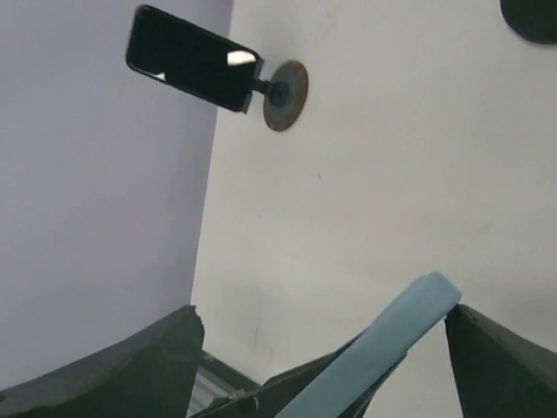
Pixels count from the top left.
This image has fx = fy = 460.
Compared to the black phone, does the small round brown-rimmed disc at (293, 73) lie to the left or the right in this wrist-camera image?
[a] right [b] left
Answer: a
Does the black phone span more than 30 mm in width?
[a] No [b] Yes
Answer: b
